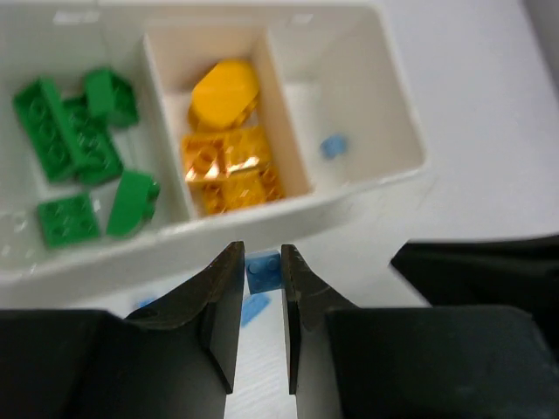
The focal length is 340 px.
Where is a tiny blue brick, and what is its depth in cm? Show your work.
Location: (263, 265)
Edges: (261, 253), (266, 291)
Size in the image = √((266 − 261)² + (291 − 253)²) = 38 px
Physical size ≈ 1.6 cm
Distance from the camera = focal length × physical size ÷ size in the image = 340 × 1.6 ÷ 38 = 14.3 cm
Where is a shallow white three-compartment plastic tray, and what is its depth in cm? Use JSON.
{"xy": [325, 60], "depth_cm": 31.1}
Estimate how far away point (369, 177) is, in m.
0.304
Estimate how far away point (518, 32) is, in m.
0.485
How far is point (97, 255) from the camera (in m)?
0.165
